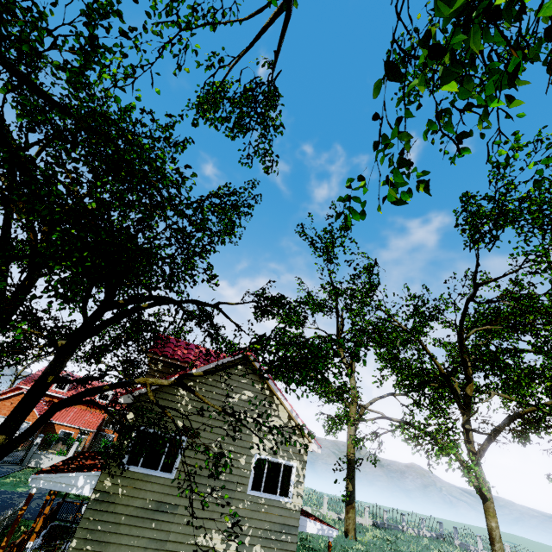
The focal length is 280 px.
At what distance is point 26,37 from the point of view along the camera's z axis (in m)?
6.48

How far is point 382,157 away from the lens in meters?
3.34

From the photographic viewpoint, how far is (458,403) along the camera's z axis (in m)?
19.4

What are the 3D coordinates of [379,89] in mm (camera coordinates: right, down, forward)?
(1097, -1987, 2938)

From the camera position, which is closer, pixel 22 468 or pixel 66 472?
pixel 66 472

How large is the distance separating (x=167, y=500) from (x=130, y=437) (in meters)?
3.97

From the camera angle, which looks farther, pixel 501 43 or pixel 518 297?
pixel 518 297

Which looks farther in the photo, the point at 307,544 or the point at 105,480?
the point at 307,544

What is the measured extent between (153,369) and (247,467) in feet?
19.1

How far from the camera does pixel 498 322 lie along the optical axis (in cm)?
1872

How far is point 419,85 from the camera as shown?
3650 millimetres

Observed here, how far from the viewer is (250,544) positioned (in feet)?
34.6

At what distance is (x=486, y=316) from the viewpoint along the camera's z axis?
2034 centimetres

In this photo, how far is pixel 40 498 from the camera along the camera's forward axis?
18547mm

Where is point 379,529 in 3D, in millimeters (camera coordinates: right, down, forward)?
(12884, 31643, 34500)

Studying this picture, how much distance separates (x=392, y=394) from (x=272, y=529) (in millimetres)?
28027

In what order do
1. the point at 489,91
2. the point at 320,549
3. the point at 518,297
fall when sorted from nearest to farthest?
the point at 489,91 < the point at 518,297 < the point at 320,549

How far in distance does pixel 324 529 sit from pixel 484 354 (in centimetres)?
1285

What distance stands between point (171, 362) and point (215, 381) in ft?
7.21

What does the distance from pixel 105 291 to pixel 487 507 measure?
23388mm

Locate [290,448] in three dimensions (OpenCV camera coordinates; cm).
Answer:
(65, 785, 1253)

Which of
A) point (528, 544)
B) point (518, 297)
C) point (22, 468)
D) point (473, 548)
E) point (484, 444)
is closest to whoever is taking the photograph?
point (518, 297)

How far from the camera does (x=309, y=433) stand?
623 centimetres
